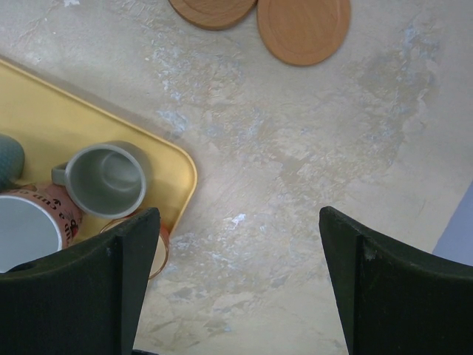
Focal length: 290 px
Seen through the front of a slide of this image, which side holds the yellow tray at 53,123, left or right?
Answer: left
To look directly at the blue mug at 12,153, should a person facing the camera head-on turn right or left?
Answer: right
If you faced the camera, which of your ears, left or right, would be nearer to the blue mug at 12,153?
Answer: right
